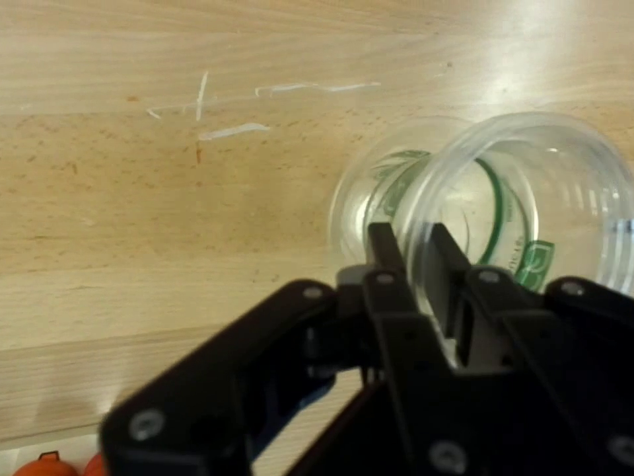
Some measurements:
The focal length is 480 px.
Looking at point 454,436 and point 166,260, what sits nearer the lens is point 454,436.
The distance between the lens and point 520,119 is 167 mm.
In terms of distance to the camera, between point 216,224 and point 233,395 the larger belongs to point 216,224.
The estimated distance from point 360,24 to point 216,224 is 148 mm.
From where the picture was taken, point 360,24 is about 292 mm away.
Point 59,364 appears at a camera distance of 289 mm.
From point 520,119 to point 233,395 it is 137 mm.
